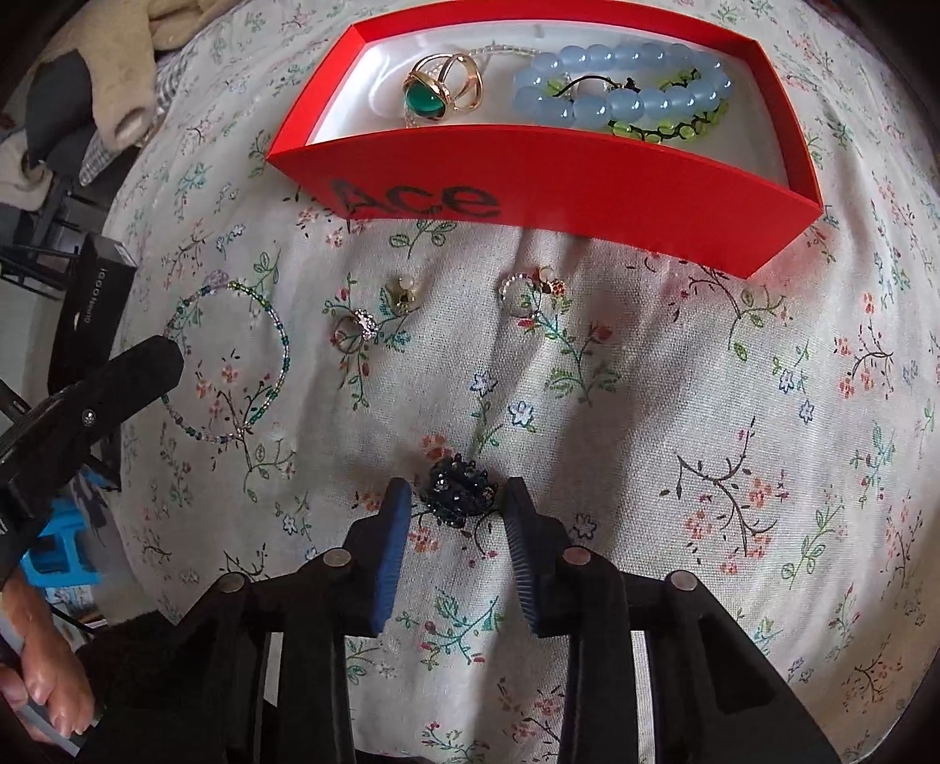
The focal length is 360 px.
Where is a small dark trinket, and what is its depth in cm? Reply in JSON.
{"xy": [462, 492], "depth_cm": 12.2}
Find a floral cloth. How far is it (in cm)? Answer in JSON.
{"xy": [742, 434], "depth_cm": 9.8}
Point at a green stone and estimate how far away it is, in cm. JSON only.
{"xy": [422, 99], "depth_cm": 8.9}
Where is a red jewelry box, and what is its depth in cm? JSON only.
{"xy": [667, 200], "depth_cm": 7.9}
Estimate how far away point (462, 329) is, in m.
0.133
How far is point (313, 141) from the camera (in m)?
0.109
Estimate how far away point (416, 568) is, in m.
0.127
